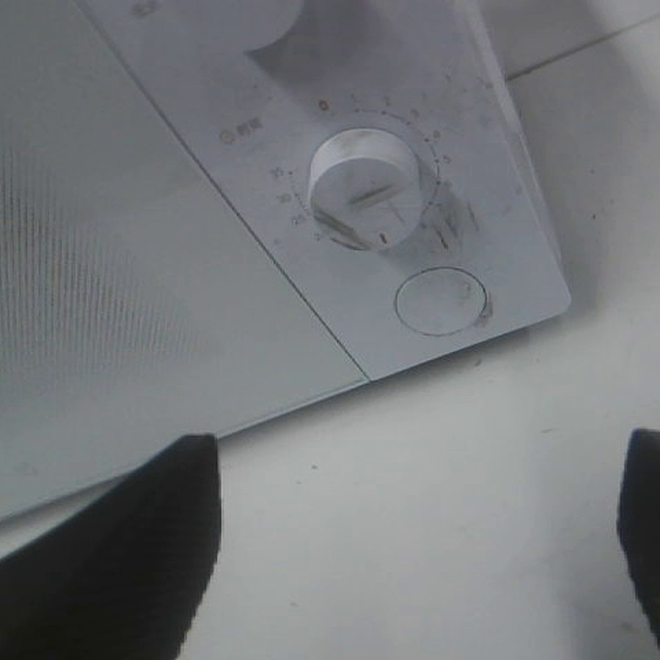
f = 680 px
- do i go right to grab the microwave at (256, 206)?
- No.
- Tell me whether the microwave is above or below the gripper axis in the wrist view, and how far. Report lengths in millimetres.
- Up: 19 mm.
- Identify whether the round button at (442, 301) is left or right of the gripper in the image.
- Right.
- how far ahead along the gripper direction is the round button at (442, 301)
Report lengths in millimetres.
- Around 147 mm.
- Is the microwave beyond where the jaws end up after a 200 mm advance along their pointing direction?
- No.
